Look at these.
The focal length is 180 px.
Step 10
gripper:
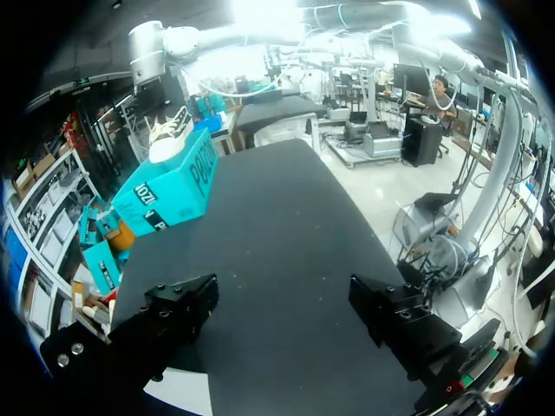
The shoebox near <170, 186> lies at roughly 0.40 m from the camera.
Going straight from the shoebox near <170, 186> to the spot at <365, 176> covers 1.76 m.
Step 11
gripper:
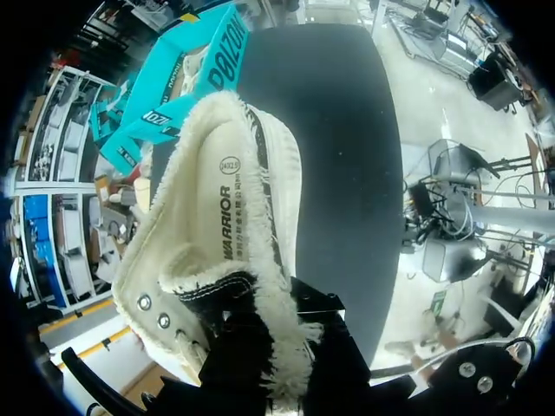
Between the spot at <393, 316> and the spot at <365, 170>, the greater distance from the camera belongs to the spot at <393, 316>.
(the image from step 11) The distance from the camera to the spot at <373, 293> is 0.34 m.
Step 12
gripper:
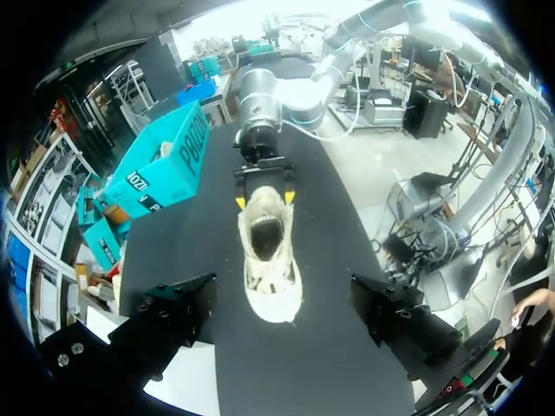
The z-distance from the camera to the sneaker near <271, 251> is 0.29 m.
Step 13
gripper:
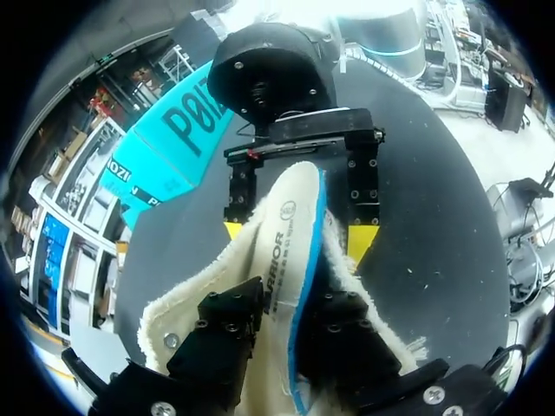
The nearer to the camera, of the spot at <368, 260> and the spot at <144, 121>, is the spot at <368, 260>.
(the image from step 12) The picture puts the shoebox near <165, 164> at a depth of 0.37 m.
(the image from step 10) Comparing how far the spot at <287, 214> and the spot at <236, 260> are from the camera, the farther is the spot at <287, 214>.
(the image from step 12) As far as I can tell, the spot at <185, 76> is 1.21 m from the camera.
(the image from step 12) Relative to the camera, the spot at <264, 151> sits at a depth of 0.36 m.
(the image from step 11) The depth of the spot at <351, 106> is 0.34 m.
